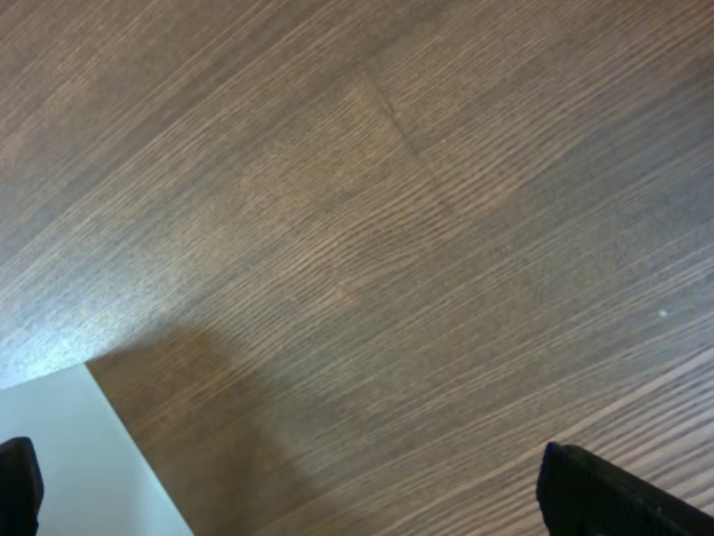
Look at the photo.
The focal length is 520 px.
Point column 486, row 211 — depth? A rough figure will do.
about 289 millimeters

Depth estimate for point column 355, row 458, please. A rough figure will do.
about 302 millimeters

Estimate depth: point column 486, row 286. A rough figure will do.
about 290 millimeters

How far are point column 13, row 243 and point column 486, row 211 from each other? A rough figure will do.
about 299 millimeters

